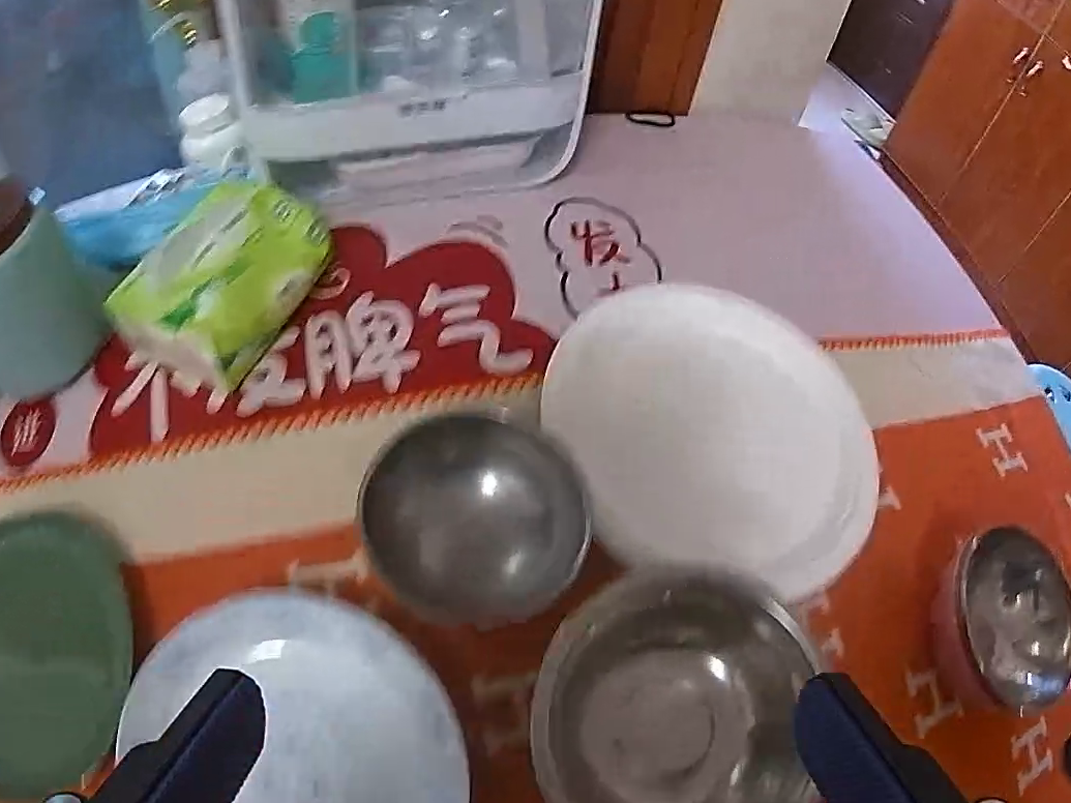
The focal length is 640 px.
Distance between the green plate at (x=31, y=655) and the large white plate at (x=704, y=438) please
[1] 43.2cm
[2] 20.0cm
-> 1
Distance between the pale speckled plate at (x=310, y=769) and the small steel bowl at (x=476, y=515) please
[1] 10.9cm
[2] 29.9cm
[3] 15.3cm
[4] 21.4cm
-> 3
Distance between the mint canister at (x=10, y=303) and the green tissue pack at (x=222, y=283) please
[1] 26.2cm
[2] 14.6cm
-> 2
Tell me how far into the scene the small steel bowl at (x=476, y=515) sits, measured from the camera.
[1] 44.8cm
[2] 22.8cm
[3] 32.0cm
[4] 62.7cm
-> 3
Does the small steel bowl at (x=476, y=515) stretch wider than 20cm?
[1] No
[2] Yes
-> 1
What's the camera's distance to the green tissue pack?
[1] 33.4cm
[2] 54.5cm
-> 1
